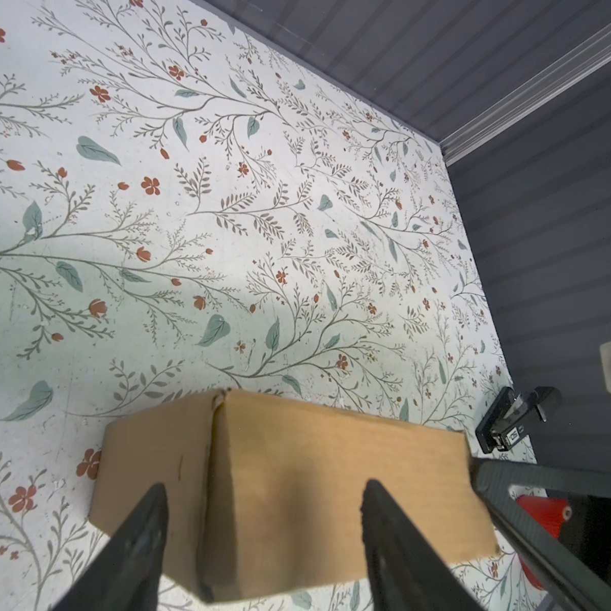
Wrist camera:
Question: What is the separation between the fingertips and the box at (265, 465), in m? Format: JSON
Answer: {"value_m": 0.010}

